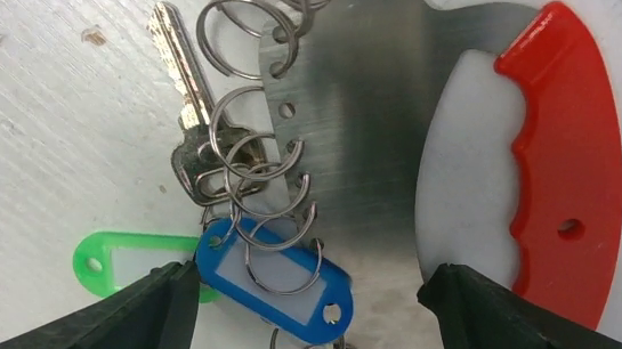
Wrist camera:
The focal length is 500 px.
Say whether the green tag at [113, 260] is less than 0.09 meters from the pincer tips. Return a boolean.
True
